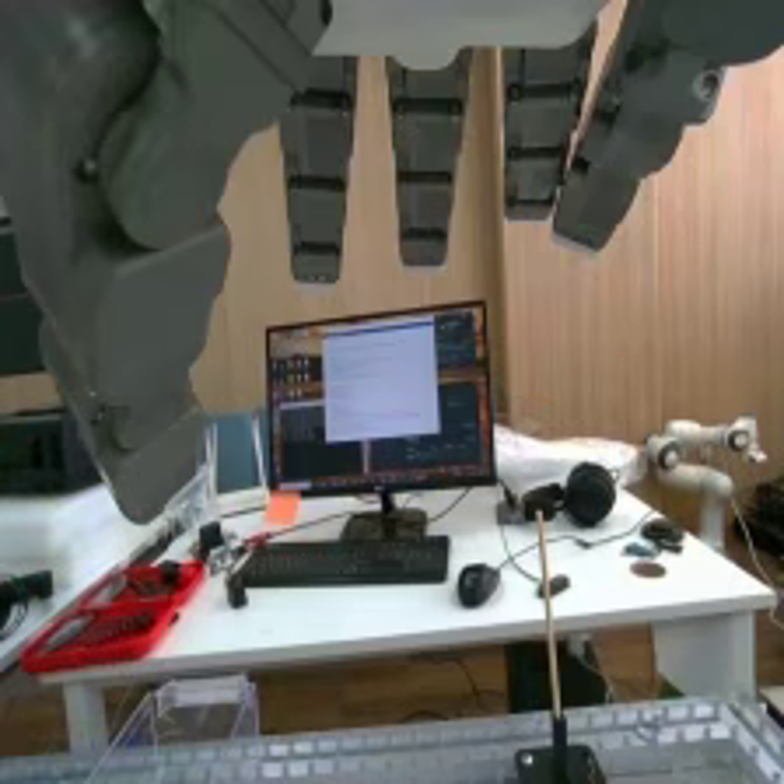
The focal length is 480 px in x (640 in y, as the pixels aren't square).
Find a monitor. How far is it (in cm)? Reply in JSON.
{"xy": [386, 404], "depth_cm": 111.9}
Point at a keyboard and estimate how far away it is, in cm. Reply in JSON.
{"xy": [397, 561], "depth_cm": 95.1}
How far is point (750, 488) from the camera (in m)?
2.66
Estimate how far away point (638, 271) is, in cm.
256.1
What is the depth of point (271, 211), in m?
2.67
